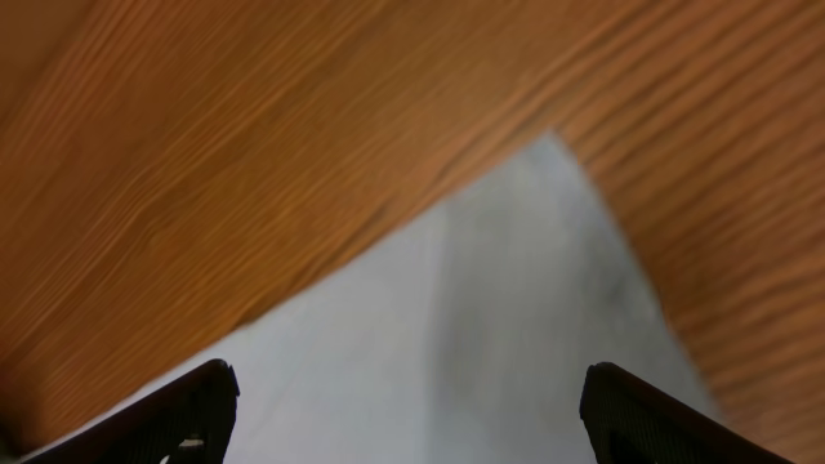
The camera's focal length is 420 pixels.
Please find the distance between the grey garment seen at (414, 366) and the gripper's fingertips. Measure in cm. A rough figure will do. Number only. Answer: 13
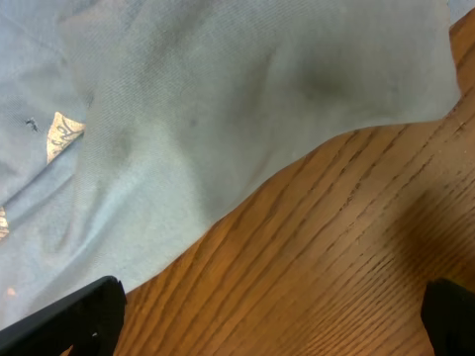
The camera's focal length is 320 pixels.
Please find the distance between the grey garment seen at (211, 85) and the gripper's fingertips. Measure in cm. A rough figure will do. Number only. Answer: 10
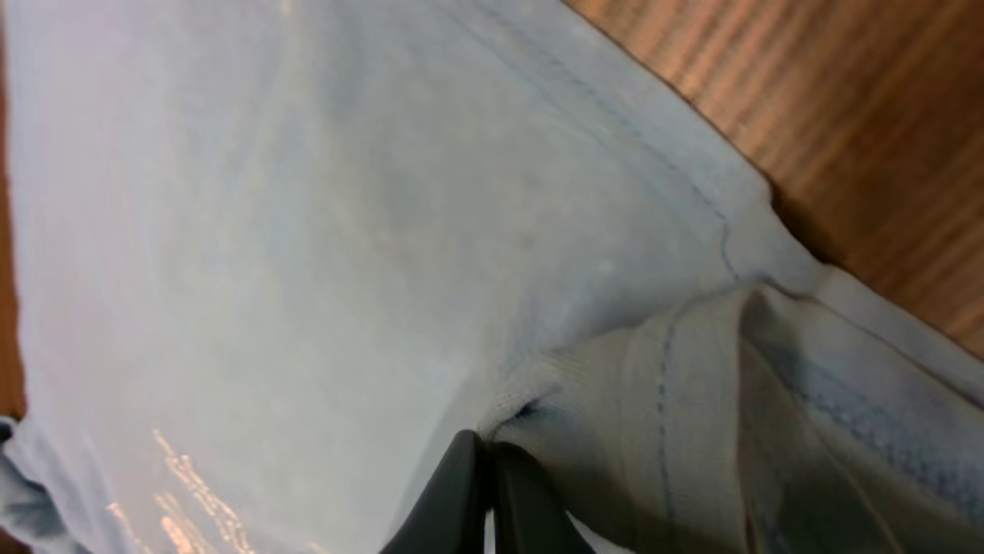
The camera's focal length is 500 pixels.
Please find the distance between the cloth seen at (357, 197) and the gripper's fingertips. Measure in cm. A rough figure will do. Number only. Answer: 7
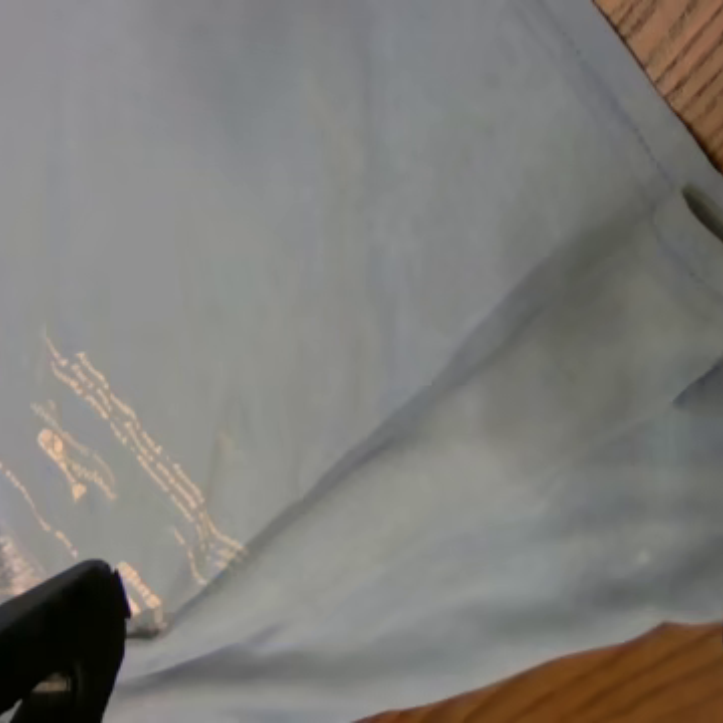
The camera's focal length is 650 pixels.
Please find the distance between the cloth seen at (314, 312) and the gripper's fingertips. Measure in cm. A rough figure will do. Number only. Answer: 14
